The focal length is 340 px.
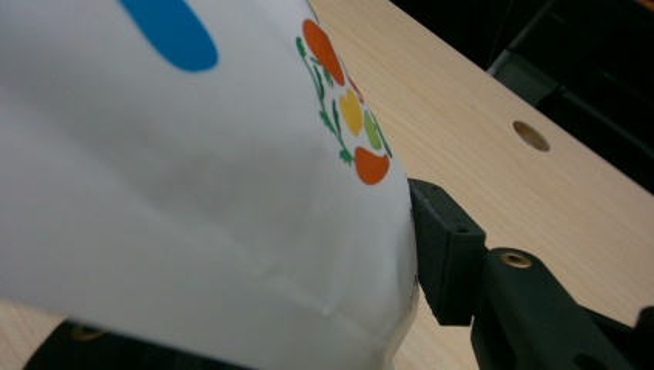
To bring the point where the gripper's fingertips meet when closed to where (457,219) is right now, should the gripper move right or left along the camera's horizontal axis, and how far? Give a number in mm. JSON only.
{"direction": "right", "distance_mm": 22}

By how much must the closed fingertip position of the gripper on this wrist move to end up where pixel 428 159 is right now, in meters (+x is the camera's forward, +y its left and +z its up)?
(0.163, -0.075, 0.027)

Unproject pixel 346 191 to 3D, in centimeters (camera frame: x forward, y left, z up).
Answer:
(7.0, -0.4, -0.2)

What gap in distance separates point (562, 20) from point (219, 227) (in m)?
1.651

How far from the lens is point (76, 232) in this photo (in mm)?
38

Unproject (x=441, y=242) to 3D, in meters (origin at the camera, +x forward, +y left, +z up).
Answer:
(0.077, -0.026, -0.013)

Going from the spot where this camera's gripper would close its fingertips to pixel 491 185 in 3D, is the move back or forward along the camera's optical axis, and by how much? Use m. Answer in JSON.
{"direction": "forward", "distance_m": 0.174}

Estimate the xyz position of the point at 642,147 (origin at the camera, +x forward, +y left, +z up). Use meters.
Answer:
(1.089, -1.032, 0.123)

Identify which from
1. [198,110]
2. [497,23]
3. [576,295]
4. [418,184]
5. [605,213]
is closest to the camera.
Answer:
[198,110]

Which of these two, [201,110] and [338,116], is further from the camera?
[338,116]

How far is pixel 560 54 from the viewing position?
4.330 feet

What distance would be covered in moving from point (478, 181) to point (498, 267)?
0.237m

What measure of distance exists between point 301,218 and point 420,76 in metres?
0.351

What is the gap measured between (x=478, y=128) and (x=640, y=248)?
0.185m

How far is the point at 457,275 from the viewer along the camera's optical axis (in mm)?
76

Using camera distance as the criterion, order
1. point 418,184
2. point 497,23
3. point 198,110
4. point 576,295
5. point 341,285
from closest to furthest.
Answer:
point 198,110
point 341,285
point 418,184
point 576,295
point 497,23

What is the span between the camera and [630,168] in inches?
38.68

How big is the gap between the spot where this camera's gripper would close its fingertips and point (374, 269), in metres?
0.039

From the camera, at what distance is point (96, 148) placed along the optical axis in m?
0.039

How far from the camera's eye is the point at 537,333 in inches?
2.01

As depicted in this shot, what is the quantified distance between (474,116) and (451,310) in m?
0.325

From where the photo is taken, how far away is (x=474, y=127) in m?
0.343

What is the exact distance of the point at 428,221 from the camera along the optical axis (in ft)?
0.279

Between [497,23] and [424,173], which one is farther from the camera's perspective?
[497,23]

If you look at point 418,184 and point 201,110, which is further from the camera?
point 418,184

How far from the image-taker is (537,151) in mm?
362

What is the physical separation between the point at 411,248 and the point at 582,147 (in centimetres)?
44.9
